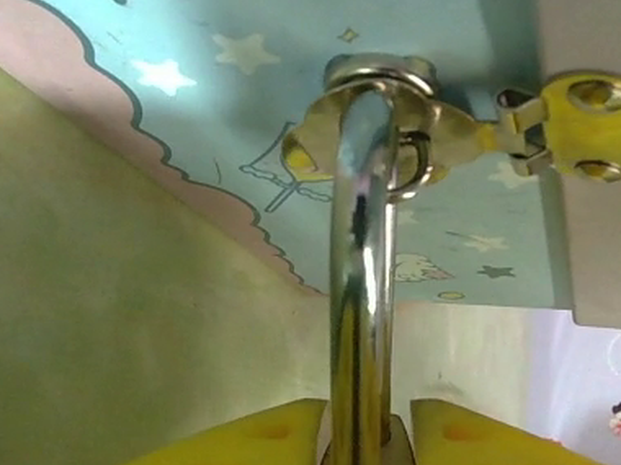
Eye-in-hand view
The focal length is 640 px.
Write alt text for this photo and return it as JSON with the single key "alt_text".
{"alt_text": "Close-up of a shiny bent metal rod in front of a hinged metal hasp on a pale blue panel decorated with stars, with yellow gripper fingers at the bottom."}
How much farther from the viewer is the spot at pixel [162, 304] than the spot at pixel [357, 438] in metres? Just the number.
0.036
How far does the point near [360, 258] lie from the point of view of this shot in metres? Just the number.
0.062
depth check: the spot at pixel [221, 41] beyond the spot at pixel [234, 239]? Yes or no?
no
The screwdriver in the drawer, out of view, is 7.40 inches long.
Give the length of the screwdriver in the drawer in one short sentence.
The screwdriver in the drawer is 7.40 inches long.
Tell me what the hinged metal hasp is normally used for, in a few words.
Fastening something shut
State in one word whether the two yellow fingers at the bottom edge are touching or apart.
Apart
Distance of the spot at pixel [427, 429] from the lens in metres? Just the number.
0.079
